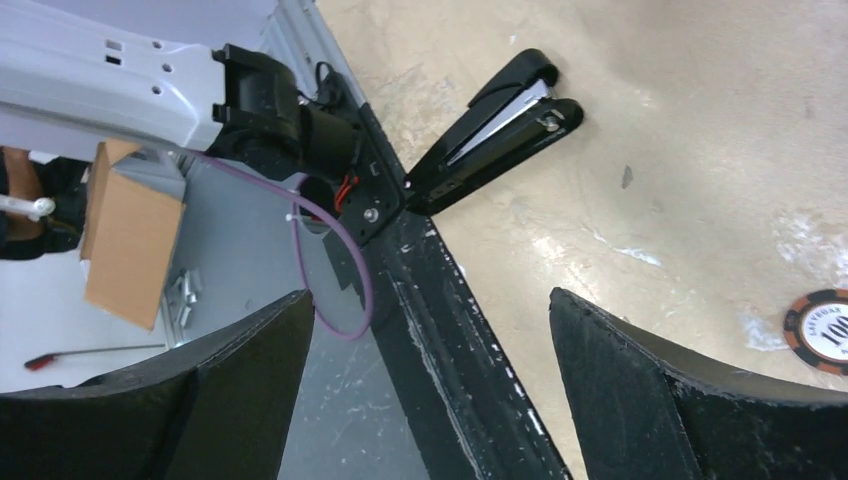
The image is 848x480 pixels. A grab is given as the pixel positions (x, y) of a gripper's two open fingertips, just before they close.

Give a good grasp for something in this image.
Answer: [[440, 128], [485, 207]]

